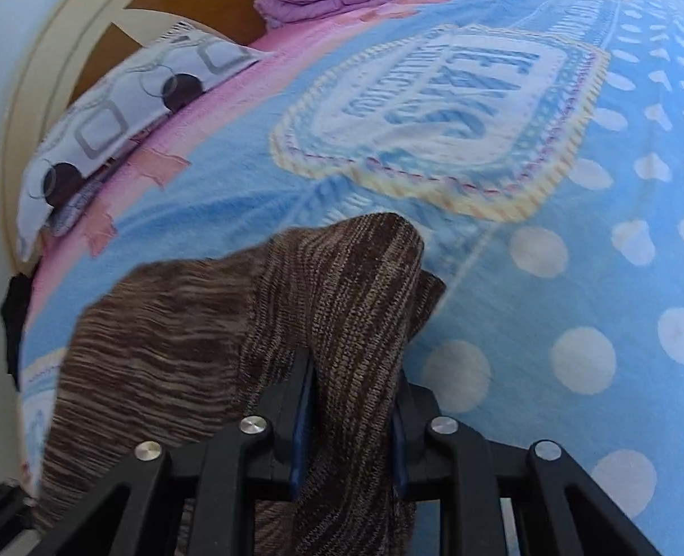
From where this photo was taken, how far away is the spot at pixel (564,29) (centimeters)? Digits only.
23.2
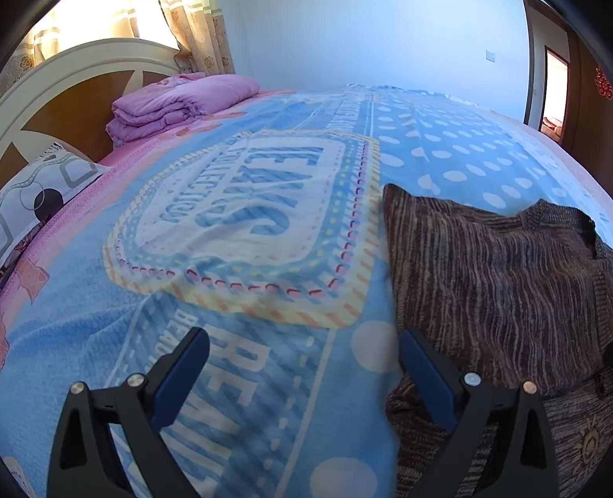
From where this photo was taken, how far away is the spot at pixel (408,232) (centimeters)? Digits only.
14.8
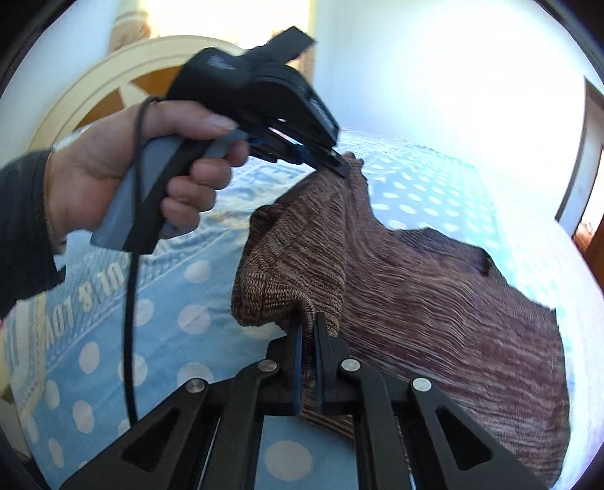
From where this photo was taken, how far away is the spot at pixel (242,371) (centimeters)? Digits only.
7.0
